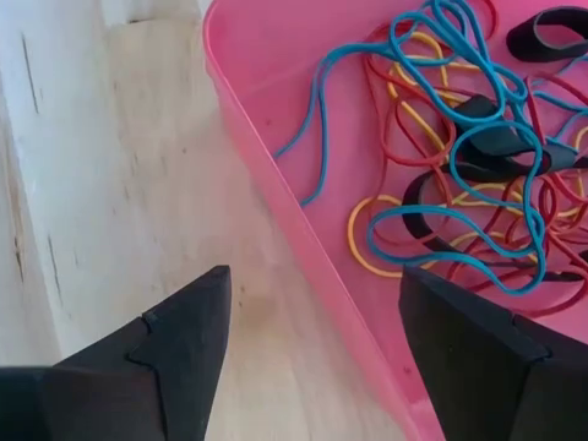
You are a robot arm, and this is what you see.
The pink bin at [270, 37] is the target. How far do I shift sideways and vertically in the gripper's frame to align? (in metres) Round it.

0.02 m left, 0.07 m up

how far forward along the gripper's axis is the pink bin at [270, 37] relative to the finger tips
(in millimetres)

116 mm

